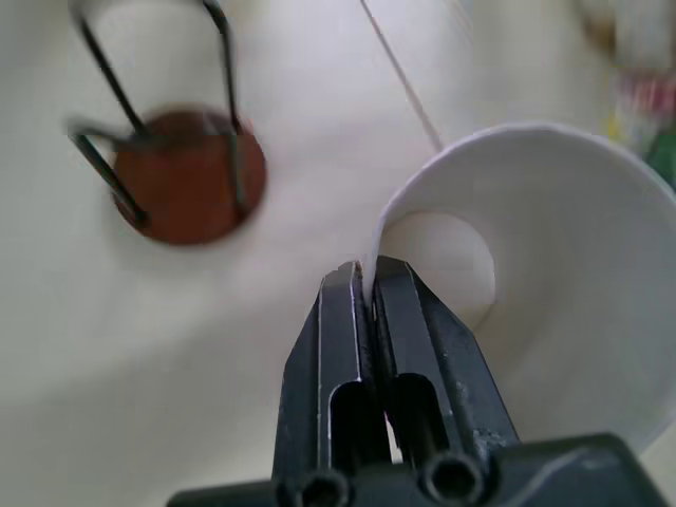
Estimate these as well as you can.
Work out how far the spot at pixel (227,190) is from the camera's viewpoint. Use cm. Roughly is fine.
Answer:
It's roughly 26 centimeters from the lens.
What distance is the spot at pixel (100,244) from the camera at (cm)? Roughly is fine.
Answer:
24 centimeters.
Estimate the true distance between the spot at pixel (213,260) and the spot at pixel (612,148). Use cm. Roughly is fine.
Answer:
roughly 22 centimeters
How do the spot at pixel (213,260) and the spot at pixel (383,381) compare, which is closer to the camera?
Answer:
The spot at pixel (383,381) is closer to the camera.
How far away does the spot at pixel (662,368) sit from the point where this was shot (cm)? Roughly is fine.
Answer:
It's about 8 centimeters away.
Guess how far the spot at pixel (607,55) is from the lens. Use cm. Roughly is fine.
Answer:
Depth: 36 centimeters.
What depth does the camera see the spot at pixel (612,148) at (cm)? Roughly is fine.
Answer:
About 8 centimeters.
